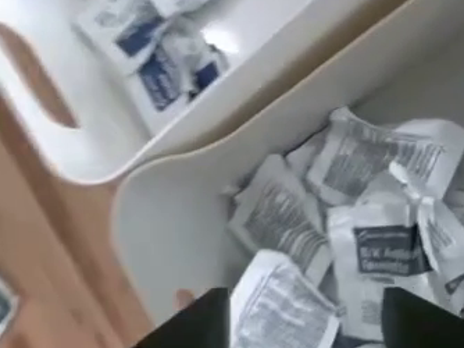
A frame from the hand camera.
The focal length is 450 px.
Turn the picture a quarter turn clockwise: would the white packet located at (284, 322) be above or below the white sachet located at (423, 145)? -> above
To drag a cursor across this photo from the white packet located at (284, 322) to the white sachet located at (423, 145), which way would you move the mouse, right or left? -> right
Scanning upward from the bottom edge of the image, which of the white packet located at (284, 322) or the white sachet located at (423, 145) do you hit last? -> the white sachet
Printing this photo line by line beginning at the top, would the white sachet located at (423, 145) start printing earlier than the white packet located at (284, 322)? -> yes
